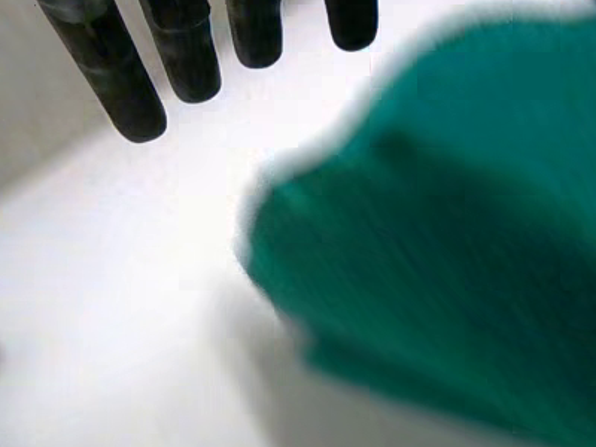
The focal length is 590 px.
The camera's distance to the surface at (240, 122) comes out to 45.6 cm.
The surface at (48, 227) sits 49.2 cm from the camera.
Going straight from the surface at (298, 30) to the surface at (48, 227) covers 29.9 cm.
